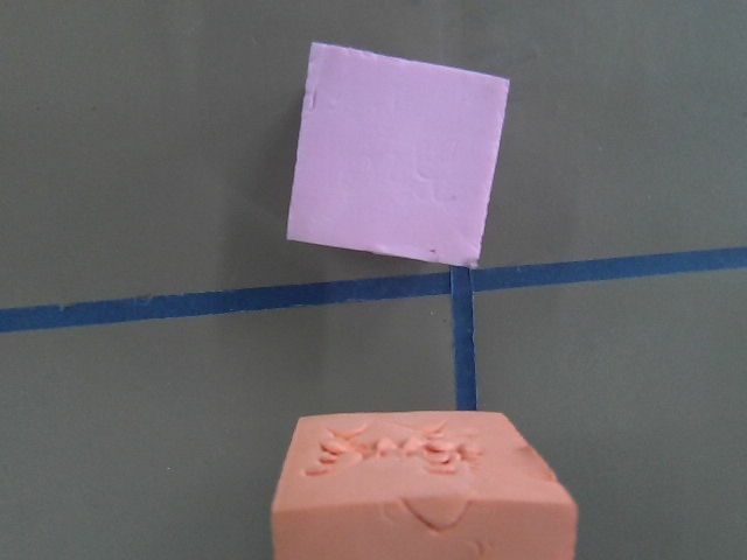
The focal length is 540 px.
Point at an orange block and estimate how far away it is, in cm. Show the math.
Position in the image: (388, 484)
Opposite edges: (278, 485), (560, 485)
Size in the image = 560 - 278 = 282 px
Physical size ~ 6.3 cm
Depth = focal length * physical size / size in the image = 540 * 6.3 / 282 = 12.1 cm
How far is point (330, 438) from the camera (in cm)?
14.0
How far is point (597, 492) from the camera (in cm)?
26.9
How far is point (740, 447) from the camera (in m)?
0.274
